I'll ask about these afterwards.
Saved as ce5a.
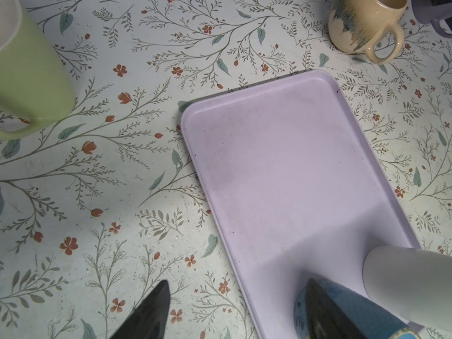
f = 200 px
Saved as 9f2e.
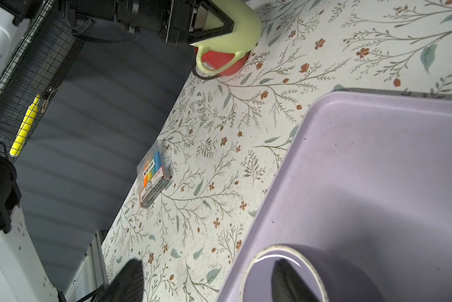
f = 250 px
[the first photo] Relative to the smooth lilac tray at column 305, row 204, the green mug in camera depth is closer.
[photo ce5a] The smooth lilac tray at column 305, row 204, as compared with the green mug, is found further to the right in the image.
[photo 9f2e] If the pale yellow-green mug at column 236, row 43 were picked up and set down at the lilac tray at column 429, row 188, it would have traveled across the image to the right.
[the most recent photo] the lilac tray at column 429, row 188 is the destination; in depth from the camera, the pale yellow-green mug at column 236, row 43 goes closer
